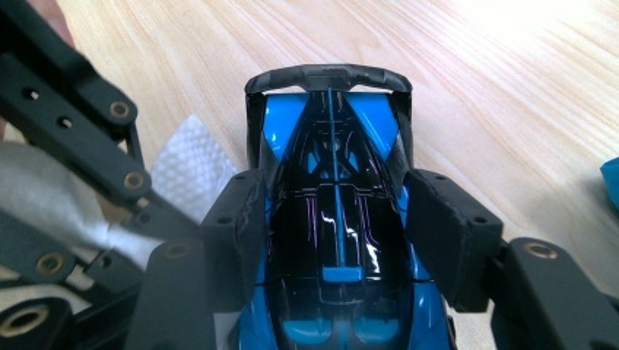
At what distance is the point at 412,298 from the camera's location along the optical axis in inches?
3.18

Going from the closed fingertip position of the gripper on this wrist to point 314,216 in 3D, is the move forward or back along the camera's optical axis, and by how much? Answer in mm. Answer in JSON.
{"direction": "back", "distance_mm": 26}

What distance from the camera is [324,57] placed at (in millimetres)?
188

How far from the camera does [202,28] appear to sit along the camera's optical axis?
0.668 feet

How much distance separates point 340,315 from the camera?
0.257ft

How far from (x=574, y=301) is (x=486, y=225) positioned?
1.8 centimetres

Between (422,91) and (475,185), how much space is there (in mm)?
61

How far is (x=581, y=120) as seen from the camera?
0.16 metres

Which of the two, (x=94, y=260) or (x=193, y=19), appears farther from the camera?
(x=193, y=19)

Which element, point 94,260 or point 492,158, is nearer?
point 94,260

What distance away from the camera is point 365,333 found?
7.8 cm

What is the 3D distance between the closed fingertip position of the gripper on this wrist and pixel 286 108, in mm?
36

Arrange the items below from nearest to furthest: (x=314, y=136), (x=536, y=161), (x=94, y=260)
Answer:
(x=94, y=260) → (x=314, y=136) → (x=536, y=161)

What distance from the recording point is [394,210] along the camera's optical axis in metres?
0.09

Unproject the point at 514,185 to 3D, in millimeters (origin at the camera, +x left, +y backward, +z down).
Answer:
(-93, -142, 5)

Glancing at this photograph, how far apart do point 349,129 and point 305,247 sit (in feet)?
0.14

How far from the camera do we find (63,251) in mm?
79

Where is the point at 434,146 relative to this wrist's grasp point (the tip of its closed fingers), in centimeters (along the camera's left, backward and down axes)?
(-5.2, -4.1, -2.0)

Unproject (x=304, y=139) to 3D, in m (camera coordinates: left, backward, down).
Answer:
(0.002, -0.105, -0.012)

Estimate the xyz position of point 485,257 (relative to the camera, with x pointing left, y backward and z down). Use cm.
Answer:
(-3.7, -6.6, 1.7)

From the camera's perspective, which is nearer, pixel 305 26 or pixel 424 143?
pixel 424 143

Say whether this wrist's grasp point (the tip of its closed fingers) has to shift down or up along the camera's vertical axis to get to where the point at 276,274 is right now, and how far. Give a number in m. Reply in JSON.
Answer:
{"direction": "down", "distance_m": 0.020}

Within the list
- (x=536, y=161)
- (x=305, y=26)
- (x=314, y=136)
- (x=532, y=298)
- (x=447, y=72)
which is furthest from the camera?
(x=305, y=26)

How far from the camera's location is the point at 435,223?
76mm

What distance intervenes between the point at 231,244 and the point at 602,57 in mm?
238

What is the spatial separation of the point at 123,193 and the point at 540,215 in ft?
0.52

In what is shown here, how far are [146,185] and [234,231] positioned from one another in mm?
45
